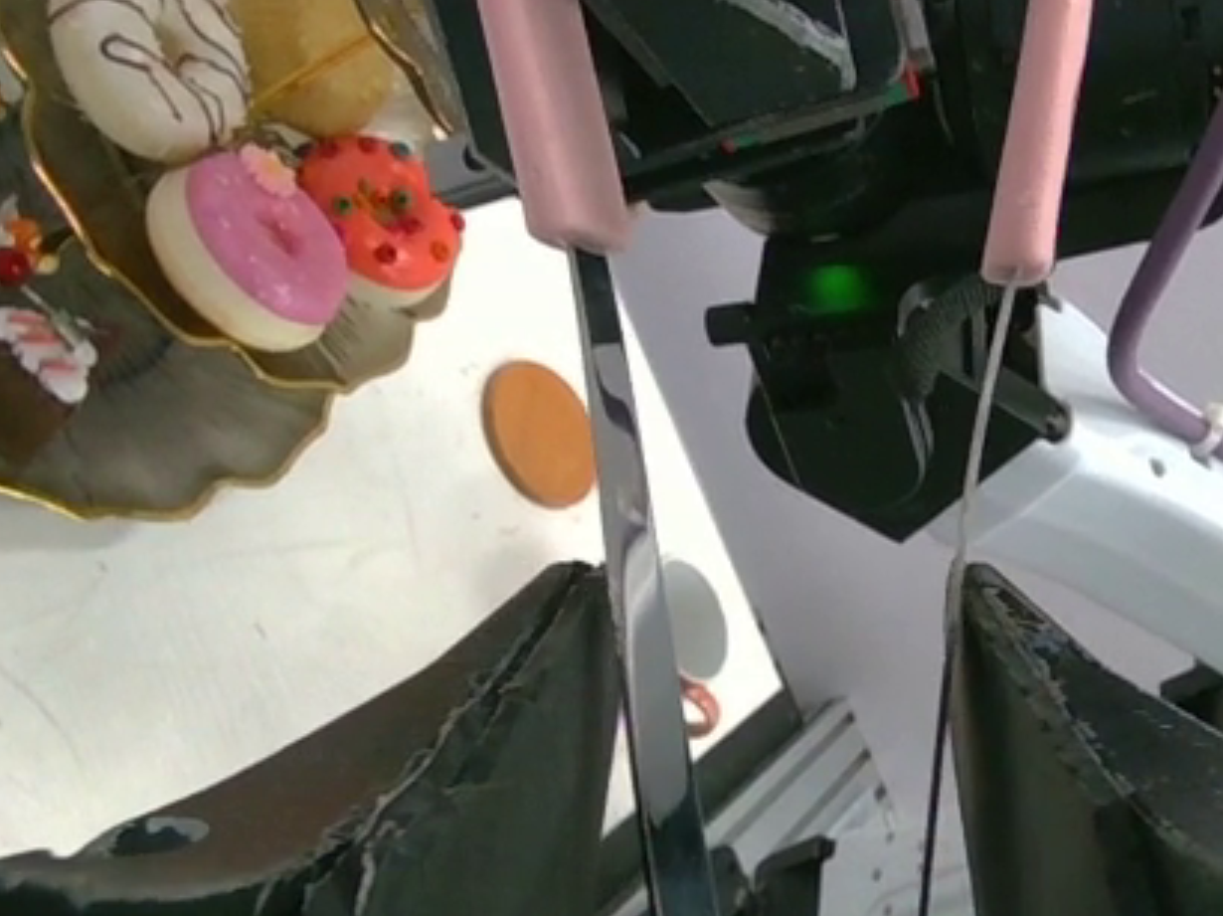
### If you crop this photo a little at a time from the top edge, which of the white doughnut at (138, 22) or the spotted pink handle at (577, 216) gets cut off first?
A. the white doughnut
B. the spotted pink handle
A.

### If pixel size alone were used to judge real size, would that method overestimate or underestimate the spotted pink handle relative to the pink doughnut at (243, 237)?
A. underestimate
B. overestimate
B.

### Taking x to grow rightward, would the offset dx = x_centre - x_object for the pink doughnut at (243, 237) be positive or negative?
A. negative
B. positive
B.

### Camera's view: is leftward or rightward the way to push the pink doughnut at (243, 237) so it ends up touching the spotted pink handle?
A. leftward
B. rightward
B.

### A vertical partition drawn in the image halfway between the spotted pink handle and the white doughnut at (138, 22) splits the picture in two. Which part holds the spotted pink handle: left or right?
A. right
B. left
A.

### Of the statements the pink doughnut at (243, 237) is nearer or the spotted pink handle is nearer, regarding closeness to the lens, which one holds?
A. the spotted pink handle is nearer
B. the pink doughnut is nearer
A.

